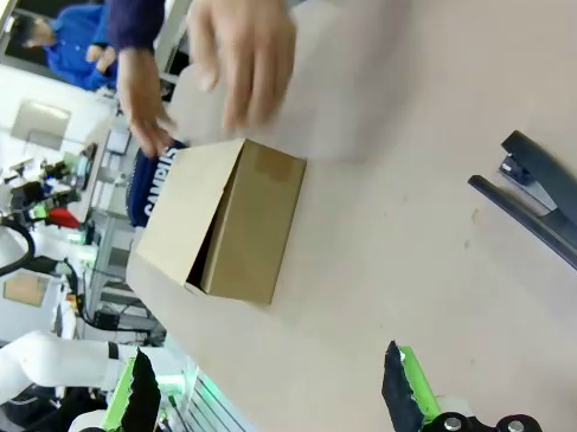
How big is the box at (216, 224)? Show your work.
Real span ≈ 18.2 cm
Endpoints: (200, 289), (239, 139)
Span in pixels = sqrt((239 - 200)^2 + (289 - 139)^2) = 155 px
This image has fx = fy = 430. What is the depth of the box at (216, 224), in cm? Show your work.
Distance from the camera = focal length * real span / span in pixels = 430 * 18.2 / 155 = 50.5 cm
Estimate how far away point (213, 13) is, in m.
0.359
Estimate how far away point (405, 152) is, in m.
0.384
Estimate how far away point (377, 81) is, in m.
0.438
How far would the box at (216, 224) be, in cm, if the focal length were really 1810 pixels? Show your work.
Distance from the camera = focal length * real span / span in pixels = 1810 * 18.2 / 155 = 212.5 cm
